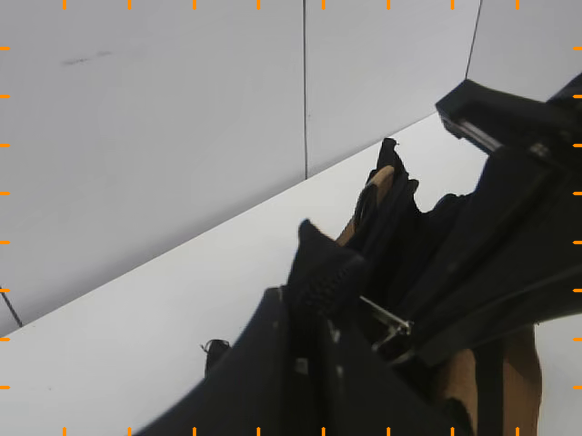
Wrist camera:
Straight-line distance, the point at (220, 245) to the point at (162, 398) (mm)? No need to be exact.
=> ~175 millimeters
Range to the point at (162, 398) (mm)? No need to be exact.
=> ~330 millimeters
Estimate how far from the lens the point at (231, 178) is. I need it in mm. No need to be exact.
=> ~504 millimeters
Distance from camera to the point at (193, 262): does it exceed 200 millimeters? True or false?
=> true
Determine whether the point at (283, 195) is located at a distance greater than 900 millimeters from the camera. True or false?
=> false
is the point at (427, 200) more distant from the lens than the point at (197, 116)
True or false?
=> true
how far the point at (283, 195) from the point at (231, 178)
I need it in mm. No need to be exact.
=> ~77 millimeters
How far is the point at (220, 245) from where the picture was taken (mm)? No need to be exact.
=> ~474 millimeters
